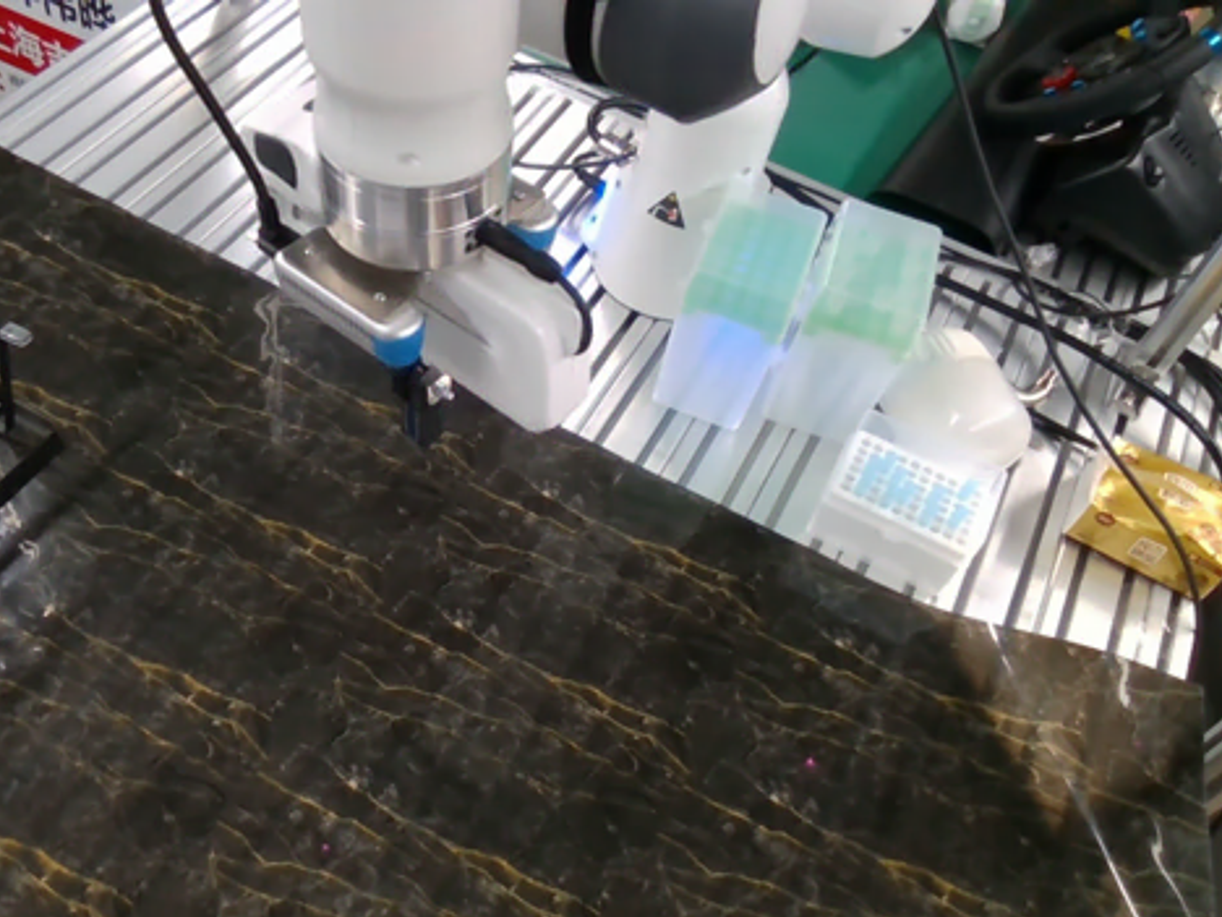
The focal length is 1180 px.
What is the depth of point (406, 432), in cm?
67.7
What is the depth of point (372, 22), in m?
0.430
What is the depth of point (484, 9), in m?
0.436
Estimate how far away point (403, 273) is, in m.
0.547
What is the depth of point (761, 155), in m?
1.008
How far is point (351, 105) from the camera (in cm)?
46.7
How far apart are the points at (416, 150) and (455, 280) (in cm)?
7.5
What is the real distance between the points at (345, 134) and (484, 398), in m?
0.150
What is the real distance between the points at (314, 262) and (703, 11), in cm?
24.7
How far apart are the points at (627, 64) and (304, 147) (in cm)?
14.5
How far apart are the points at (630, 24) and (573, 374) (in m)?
0.157
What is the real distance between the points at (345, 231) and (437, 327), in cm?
7.1
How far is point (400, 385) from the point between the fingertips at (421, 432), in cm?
4.5
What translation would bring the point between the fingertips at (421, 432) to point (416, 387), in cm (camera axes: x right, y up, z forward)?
0.0, 2.2, -4.7
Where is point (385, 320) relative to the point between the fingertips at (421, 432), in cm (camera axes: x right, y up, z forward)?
-1.4, 5.4, -8.7
